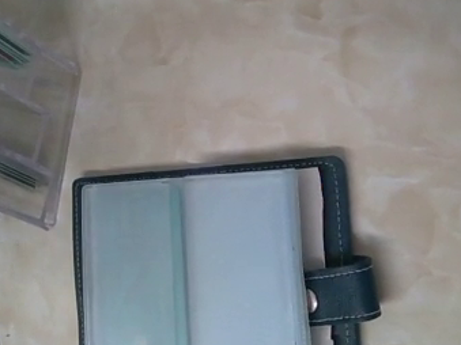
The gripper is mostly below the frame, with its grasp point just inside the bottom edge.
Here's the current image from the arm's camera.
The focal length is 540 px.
Q1. How far ahead of your fingertips is the card holder near (x=212, y=291), counting only the way the gripper faces? Spell it out.
A1. Four inches

Q2. hand lined up w/ the card holder near (x=212, y=291) to within 2 inches? Yes or no?
A2. No

